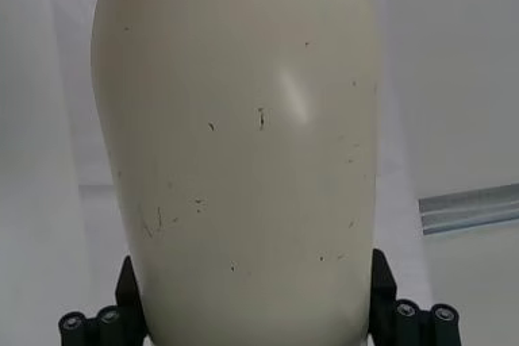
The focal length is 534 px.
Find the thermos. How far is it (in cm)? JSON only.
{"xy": [238, 103], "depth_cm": 11.0}
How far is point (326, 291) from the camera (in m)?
0.14
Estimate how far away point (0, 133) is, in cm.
30.7
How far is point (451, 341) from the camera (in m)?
0.14
